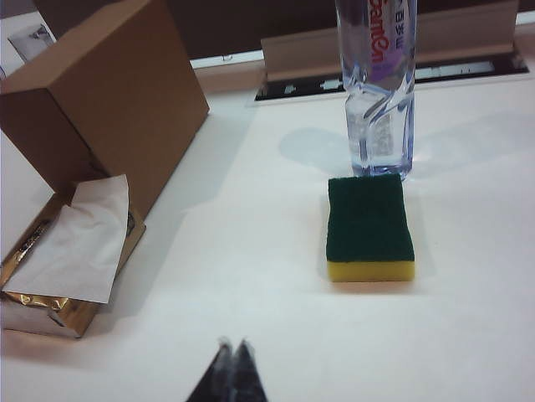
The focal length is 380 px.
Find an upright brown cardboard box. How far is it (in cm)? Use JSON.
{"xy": [104, 100], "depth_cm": 38.7}
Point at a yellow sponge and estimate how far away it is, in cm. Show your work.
Pixel: (369, 229)
Edge pixels: (328, 228), (408, 228)
Apparent size = 408 − 328 = 80 px
Real size ≈ 6.7 cm
Distance from the camera = focal length × real size ÷ apparent size = 380 × 6.7 ÷ 80 = 31.8 cm
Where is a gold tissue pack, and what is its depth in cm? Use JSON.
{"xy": [59, 268], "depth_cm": 33.6}
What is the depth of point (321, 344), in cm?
29.2
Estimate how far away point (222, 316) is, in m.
0.330
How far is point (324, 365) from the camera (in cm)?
28.0
